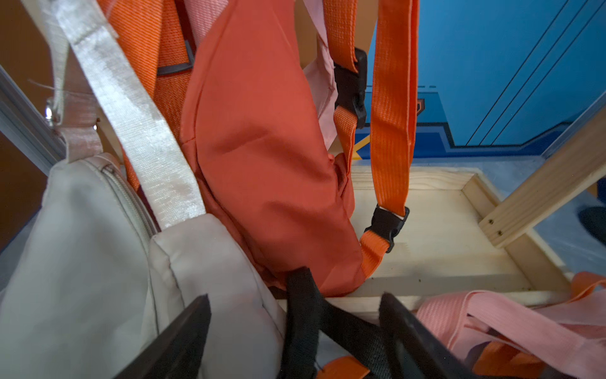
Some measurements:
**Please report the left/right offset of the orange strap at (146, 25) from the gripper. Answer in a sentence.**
That's 89 mm left.

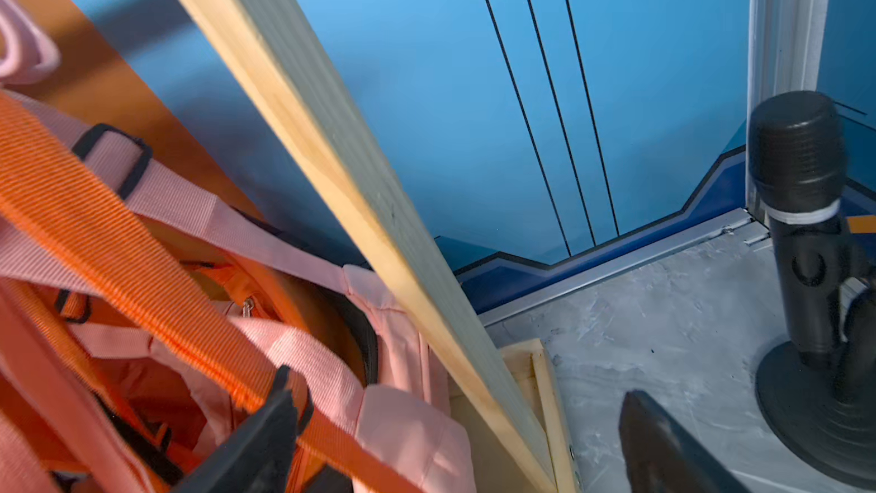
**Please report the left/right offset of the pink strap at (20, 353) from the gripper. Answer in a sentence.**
That's 205 mm left.

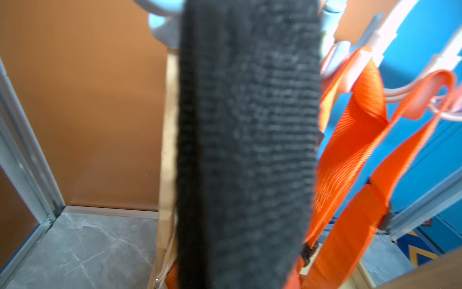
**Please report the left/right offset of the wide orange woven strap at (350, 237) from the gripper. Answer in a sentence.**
That's 136 mm right.

